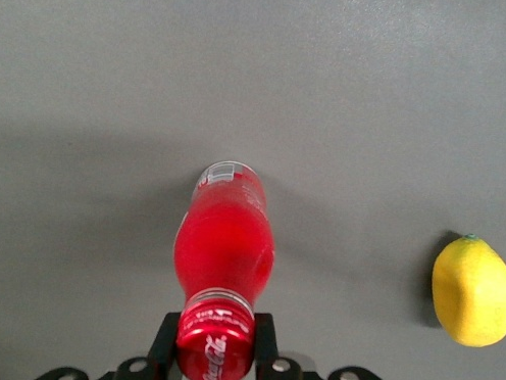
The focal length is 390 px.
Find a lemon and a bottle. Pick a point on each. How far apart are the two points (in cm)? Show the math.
Lemon: pixel (472, 282), depth ≈ 27.8 cm
Bottle: pixel (223, 241), depth ≈ 16.9 cm
Difference across the image ≈ 17.8 cm
Depth difference = 27.8 − 16.9 = 10.9 cm
Straight-line distance = √(difference across the image² + depth difference²) = √(17.8² + 10.9²) = 20.9 cm
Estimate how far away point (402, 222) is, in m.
0.307
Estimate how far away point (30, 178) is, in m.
0.297
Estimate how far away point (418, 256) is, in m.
0.316
